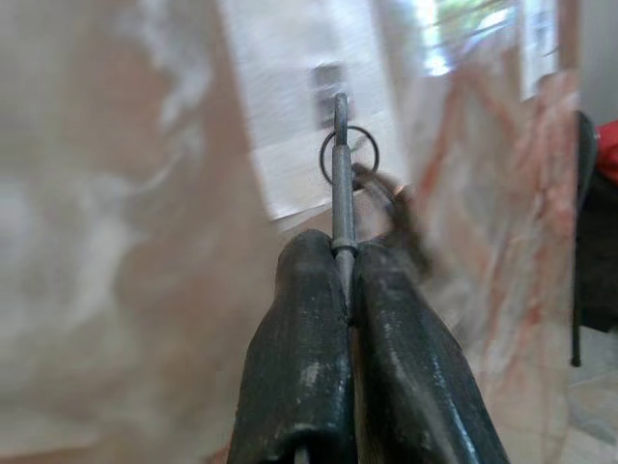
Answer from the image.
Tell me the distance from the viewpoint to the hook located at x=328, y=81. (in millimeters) 166
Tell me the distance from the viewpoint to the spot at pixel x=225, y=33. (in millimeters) 130
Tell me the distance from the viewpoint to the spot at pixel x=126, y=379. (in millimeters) 118
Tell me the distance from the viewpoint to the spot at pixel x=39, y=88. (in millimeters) 95
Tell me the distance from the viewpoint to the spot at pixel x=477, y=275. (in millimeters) 307
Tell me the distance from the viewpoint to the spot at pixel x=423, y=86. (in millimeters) 219
